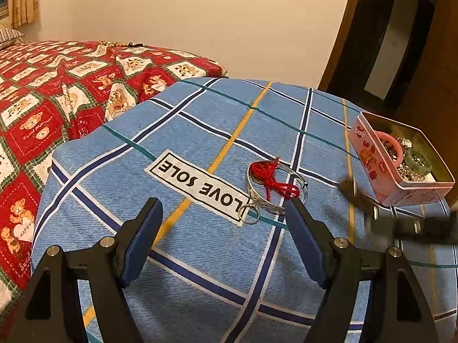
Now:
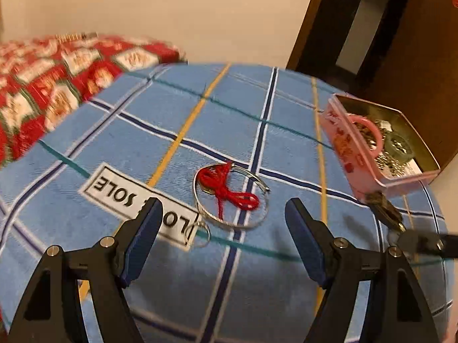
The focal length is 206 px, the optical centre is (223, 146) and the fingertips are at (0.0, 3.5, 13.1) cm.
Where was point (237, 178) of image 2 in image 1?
[281, 173]
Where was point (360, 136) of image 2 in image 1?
[383, 147]
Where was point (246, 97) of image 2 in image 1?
[287, 111]
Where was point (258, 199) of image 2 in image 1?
[298, 190]
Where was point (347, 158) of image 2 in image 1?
[371, 167]
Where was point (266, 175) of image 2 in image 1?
[304, 174]
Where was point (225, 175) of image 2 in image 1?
[272, 169]
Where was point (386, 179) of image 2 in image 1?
[404, 182]
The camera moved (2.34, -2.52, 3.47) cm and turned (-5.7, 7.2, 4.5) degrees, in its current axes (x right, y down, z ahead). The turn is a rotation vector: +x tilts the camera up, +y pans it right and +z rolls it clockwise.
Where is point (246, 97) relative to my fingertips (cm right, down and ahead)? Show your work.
Same point in image 1: (287, 111)
Lens distortion: too large to triangulate
Depth ~ 27.2 cm
Right of the camera ~ 3.2 cm
Down from the camera ~ -6.7 cm
Offset = (right, down, depth) - fingertips = (3.2, -6.7, 27.2) - (0.0, 3.5, 13.1) = (3.2, -10.2, 14.1) cm
If I closed now, would that point be between the fingertips? no
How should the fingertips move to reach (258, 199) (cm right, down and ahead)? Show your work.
Same point in image 1: (298, 190)
Lens distortion: small
With the camera's turn undone = (298, 190) rotated by (5.7, -7.2, -4.5) degrees = (271, 163)
Disparity in y = 163 - 199 = -36 px
Pixels from centre = 163 - 146 = 17 px
Depth = (focal length * move down - pixels from centre * move ahead) / disparity = (206 * (-2.52) - 17 * 3.47) / (-36) = (-519.12 - 58.99) / (-36) = -578.11 / (-36) = 16.1 cm
Right of the camera ~ 2.9 cm
Down from the camera ~ 4.2 cm
Offset = (right, down, depth) - fingertips = (2.9, 4.2, 16.1) - (0.0, 3.5, 13.1) = (2.9, 0.7, 3.0) cm
If I closed now, would that point be between the fingertips? no
